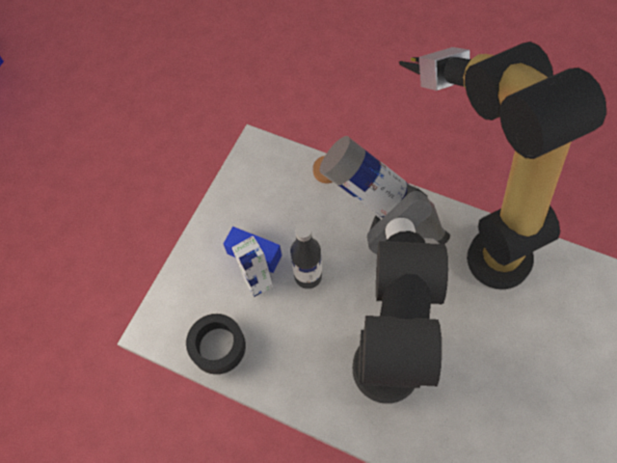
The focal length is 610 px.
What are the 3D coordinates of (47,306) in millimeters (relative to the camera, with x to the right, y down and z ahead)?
(-924, 265, 2161)

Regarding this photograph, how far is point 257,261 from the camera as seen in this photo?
3.776ft

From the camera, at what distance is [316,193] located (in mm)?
1393

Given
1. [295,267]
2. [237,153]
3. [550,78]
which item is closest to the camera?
[550,78]

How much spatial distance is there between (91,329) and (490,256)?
1457 millimetres

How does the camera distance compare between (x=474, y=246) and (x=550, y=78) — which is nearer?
(x=550, y=78)

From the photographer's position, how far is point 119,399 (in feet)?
6.603

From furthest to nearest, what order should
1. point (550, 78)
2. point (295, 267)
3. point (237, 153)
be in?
point (237, 153), point (295, 267), point (550, 78)

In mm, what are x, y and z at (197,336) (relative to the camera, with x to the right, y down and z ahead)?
(-222, 209, 1218)

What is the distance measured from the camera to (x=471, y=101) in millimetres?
1100

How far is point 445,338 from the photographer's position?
124.0 cm

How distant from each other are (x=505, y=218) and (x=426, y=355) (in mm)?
356

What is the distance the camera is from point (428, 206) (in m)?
1.115

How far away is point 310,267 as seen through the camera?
1.189m

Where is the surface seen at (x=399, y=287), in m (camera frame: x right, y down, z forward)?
(0.145, 0.089, 0.967)

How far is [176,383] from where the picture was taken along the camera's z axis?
2.028 m

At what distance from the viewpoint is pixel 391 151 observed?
93.66 inches

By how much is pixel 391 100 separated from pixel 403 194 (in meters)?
1.378

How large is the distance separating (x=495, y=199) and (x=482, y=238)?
3.751 ft

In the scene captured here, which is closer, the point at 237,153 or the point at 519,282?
the point at 519,282

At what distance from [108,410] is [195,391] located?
0.288 metres

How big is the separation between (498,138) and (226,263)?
4.831ft
